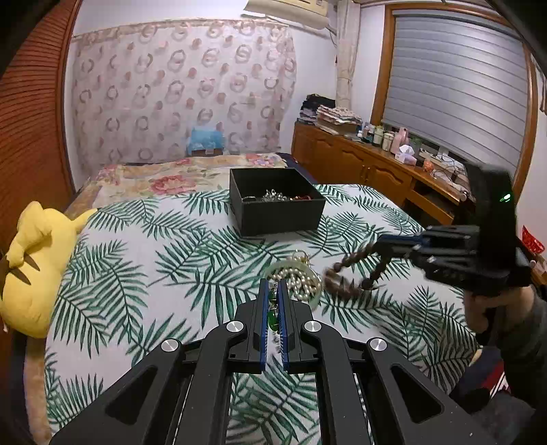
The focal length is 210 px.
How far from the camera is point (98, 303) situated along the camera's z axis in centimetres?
17.0

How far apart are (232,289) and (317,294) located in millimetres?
95

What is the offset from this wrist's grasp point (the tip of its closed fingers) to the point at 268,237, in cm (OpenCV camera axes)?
(-0.7, -2.9, 18.0)

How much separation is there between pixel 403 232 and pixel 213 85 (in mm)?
2066

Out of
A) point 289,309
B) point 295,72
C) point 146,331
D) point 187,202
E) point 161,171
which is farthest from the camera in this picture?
point 295,72

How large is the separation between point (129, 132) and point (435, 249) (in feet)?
7.400

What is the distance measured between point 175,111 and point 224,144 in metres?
0.625

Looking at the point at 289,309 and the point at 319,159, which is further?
the point at 319,159

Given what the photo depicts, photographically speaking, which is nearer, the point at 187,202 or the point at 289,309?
the point at 289,309

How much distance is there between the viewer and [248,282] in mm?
240

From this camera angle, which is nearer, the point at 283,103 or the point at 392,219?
the point at 392,219

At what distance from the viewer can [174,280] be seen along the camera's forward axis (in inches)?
8.80

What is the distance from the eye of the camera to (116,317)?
16.6 cm

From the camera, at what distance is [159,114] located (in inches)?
60.96

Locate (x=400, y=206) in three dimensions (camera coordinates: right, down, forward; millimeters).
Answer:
(849, -180, 1222)

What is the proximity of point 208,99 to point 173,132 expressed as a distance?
0.465 metres

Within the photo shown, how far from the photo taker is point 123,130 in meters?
1.454

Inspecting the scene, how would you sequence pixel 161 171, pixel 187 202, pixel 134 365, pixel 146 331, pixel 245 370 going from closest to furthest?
1. pixel 245 370
2. pixel 134 365
3. pixel 146 331
4. pixel 187 202
5. pixel 161 171

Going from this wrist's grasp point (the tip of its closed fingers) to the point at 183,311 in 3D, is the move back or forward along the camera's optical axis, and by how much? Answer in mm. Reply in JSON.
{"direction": "forward", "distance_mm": 63}

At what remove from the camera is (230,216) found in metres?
0.340

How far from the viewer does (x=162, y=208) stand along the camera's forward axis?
336mm

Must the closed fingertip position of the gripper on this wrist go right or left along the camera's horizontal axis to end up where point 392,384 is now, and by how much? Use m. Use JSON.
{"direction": "right", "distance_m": 0.037}

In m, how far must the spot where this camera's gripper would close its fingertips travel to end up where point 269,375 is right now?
0.094

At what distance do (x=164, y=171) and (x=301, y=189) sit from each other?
1123mm

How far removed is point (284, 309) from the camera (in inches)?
3.60

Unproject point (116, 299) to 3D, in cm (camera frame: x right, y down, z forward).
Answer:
(-17.9, 7.6, 18.2)

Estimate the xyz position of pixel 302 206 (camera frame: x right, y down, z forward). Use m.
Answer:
(0.041, -0.038, 0.300)
